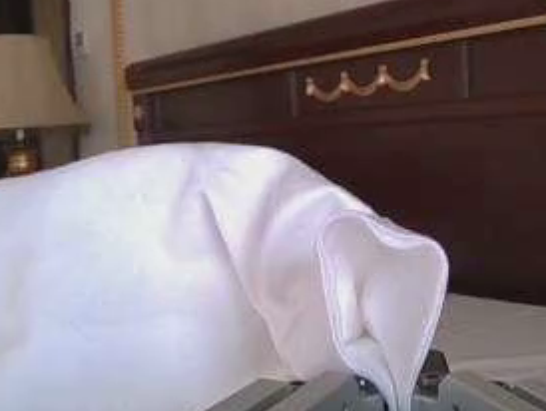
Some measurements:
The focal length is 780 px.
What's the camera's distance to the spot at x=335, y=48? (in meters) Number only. 1.543
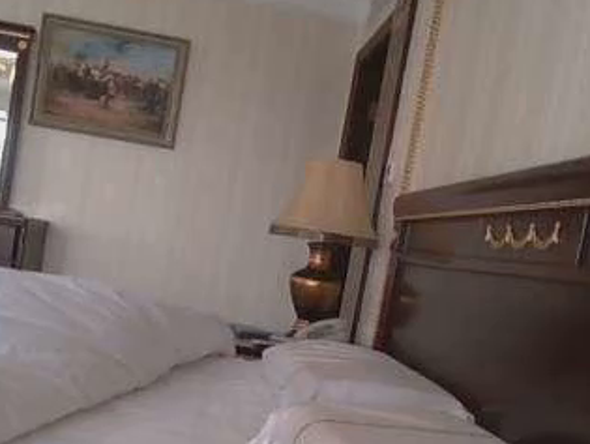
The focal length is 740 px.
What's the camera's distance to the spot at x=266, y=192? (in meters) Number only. 4.210
